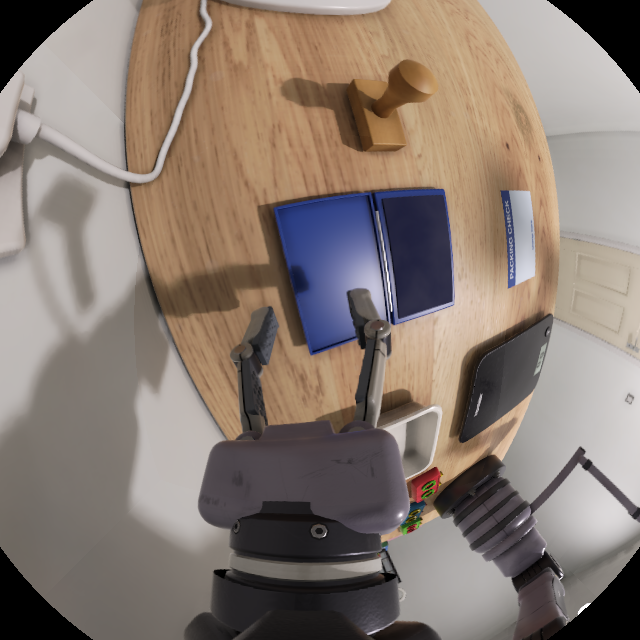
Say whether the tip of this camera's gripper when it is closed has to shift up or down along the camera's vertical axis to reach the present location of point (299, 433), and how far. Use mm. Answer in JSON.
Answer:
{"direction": "down", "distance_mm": 30}

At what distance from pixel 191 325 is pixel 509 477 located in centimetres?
432.6

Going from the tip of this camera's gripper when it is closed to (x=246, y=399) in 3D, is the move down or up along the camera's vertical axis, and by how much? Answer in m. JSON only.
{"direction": "down", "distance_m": 0.029}

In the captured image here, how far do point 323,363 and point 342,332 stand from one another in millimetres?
35

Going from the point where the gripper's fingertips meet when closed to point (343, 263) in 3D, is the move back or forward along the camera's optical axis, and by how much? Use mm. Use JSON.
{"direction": "forward", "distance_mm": 38}

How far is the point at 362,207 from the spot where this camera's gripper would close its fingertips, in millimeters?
96

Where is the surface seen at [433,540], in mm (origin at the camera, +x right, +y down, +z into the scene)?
(1752, 3404, 2202)

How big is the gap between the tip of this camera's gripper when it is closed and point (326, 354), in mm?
75

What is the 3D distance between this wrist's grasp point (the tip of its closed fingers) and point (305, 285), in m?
0.043

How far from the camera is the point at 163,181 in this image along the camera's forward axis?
12.5cm

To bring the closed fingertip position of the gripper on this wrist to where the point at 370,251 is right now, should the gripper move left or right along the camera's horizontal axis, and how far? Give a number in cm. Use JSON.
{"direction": "right", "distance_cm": 4.3}

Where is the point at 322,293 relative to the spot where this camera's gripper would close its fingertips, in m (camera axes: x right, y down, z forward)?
(0.007, -0.020, 0.040)

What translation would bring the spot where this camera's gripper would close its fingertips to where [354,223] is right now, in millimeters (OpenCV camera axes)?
(30, -71, 31)

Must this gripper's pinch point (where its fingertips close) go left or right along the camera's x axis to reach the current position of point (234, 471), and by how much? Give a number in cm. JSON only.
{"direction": "left", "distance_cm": 1.7}

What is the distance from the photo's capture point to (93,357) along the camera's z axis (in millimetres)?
77

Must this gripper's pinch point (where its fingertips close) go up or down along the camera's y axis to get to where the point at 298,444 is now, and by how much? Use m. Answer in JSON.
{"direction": "down", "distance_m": 0.030}

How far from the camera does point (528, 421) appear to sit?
6.361 feet

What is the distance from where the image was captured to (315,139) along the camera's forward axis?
0.457 ft

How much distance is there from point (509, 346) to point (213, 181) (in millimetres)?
361

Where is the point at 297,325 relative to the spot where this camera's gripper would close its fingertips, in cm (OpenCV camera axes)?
(-1.3, 0.3, 5.5)
